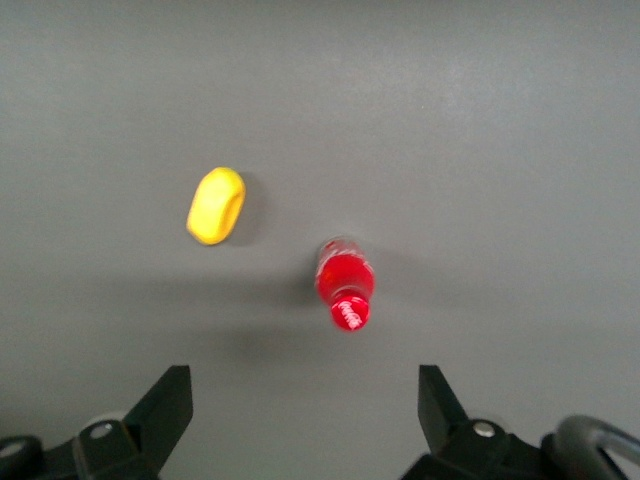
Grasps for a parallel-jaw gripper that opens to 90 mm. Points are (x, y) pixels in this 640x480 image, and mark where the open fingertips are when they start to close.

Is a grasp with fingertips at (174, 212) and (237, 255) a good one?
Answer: Yes

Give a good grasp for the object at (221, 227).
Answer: [[192, 195], [245, 215]]

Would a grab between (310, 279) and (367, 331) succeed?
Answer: Yes

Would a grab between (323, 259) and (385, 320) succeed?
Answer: Yes

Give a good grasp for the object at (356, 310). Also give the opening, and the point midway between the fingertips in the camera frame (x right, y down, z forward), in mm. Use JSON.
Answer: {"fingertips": [[322, 265], [377, 324]], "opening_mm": 59, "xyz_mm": [19, 39, 276]}

